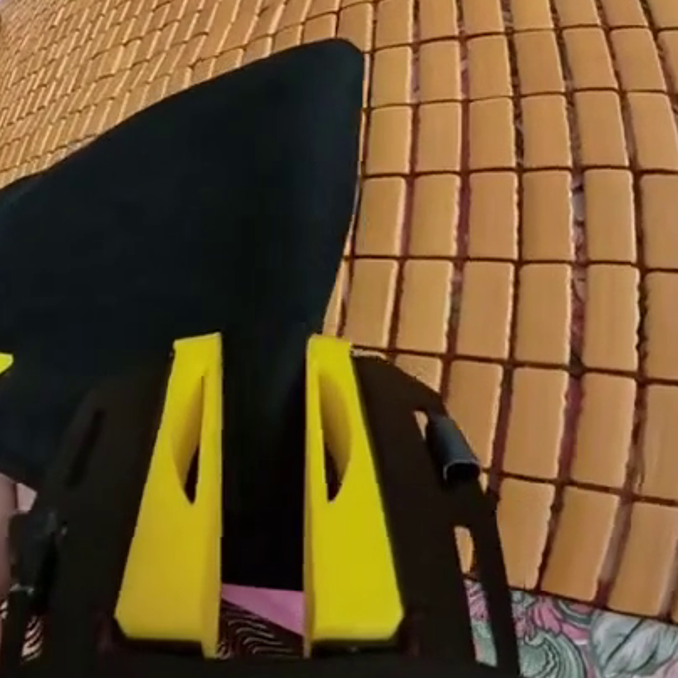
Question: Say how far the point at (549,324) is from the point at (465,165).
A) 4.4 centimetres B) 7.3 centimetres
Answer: B

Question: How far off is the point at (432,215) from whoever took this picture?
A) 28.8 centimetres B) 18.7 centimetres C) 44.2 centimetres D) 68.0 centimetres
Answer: B

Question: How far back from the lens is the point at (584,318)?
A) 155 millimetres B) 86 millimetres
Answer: A

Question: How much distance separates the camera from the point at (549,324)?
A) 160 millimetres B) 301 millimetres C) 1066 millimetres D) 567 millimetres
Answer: A

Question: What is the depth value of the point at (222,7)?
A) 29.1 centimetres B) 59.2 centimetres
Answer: A

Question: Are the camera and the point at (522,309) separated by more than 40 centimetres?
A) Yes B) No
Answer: B

